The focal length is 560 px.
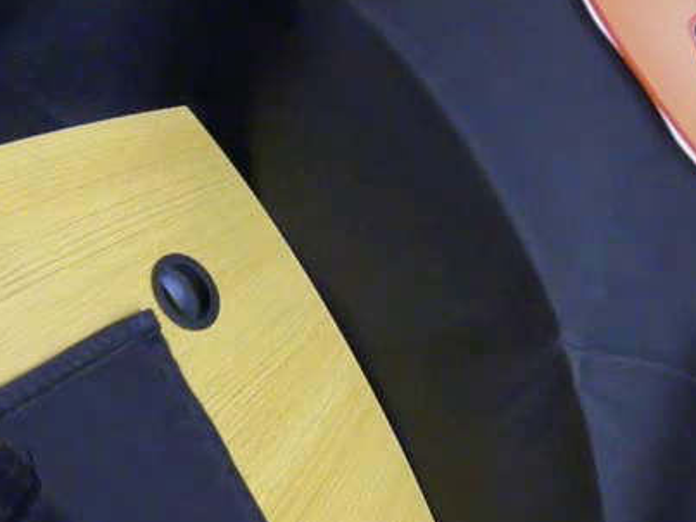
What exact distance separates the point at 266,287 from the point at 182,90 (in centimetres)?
20.1

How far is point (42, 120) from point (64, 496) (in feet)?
1.50

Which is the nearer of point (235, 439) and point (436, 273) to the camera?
point (235, 439)

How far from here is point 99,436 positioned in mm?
226

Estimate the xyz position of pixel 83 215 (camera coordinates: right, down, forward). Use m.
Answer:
(-0.152, -0.037, 0.302)

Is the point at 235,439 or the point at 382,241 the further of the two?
the point at 382,241

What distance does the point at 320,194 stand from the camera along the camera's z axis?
42.4 centimetres

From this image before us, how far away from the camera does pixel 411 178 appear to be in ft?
1.26

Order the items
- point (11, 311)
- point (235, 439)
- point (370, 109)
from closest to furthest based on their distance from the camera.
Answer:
point (11, 311)
point (235, 439)
point (370, 109)

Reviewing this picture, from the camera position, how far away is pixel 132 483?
22.8cm

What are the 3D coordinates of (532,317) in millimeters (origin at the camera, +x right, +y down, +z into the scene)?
(135, 36, 384)

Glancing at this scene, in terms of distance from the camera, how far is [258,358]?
0.37 m

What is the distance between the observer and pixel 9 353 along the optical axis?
21.7 centimetres

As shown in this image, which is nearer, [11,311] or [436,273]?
[11,311]

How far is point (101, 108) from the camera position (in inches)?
18.82

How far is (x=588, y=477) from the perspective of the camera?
405 mm

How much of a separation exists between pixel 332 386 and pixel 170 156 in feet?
0.77

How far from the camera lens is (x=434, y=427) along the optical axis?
0.46 meters

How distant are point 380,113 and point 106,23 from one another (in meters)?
0.25

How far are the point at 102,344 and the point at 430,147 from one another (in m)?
0.25

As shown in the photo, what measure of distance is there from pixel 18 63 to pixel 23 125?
0.289ft

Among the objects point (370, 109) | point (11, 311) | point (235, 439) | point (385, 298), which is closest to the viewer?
point (11, 311)

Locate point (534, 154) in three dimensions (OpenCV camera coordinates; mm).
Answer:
(126, -83, 345)
